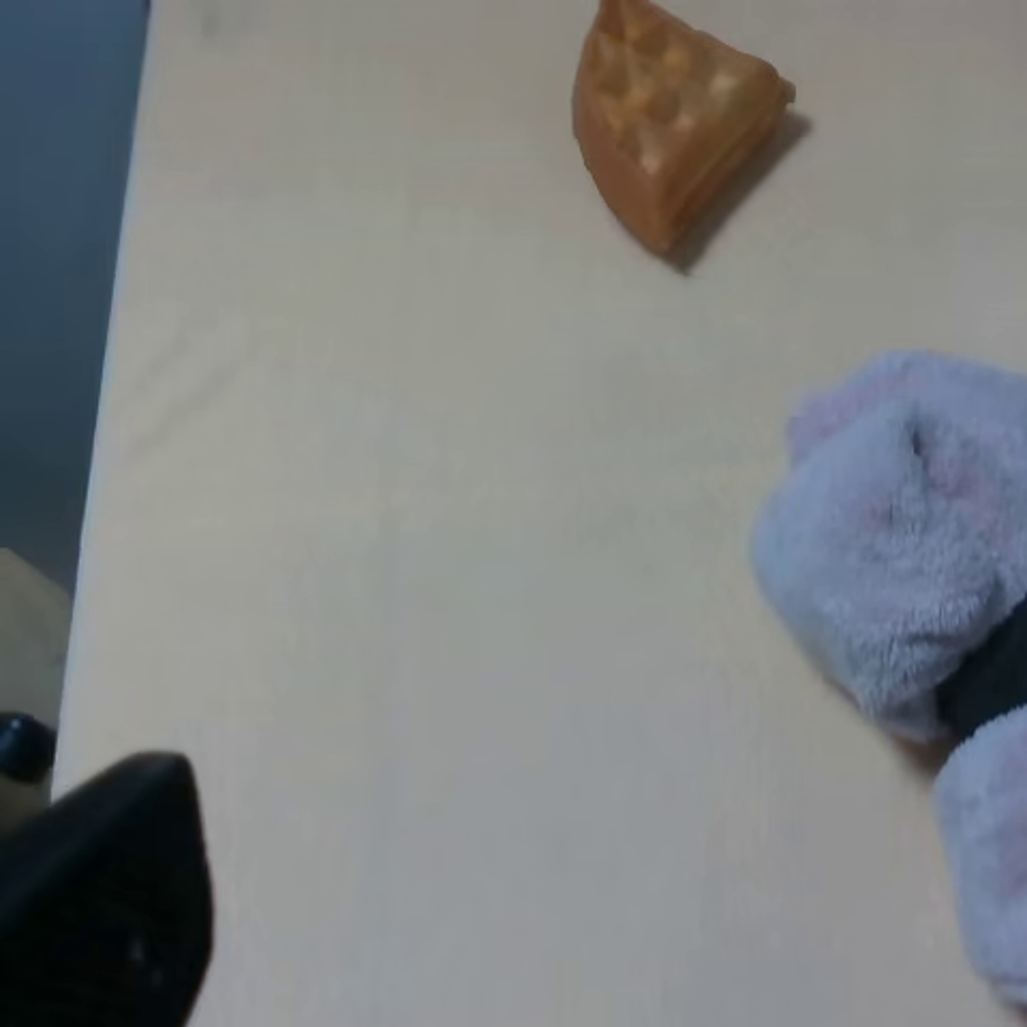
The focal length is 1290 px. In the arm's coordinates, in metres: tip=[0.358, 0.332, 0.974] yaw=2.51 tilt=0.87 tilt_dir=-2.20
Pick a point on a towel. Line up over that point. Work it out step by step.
Towel: at (1006, 664)
Where the gripper would land: below the image
Error right in the image ~ 0.076 m
Error up in the image ~ 0.086 m
Image right, in the arm's axes = (cos(yaw), sin(yaw)) = (cos(2.51), sin(2.51)) = (-0.807, 0.590)
Image up, in the arm's axes = (-sin(yaw), cos(yaw)) = (-0.590, -0.807)
Move = error right * image right + error up * image up = 0.076 * (-0.807, 0.590) + 0.086 * (-0.590, -0.807) = (-0.112, -0.025) m
New position = tip + move = (0.358, 0.332) + (-0.112, -0.025) = (0.246, 0.307) m
Distance to move = sqrt((-0.112)**2 + (-0.025)**2) = 0.115 m
Lined up before the move (within 0.02 m)? 0.115 >= 0.02, so no
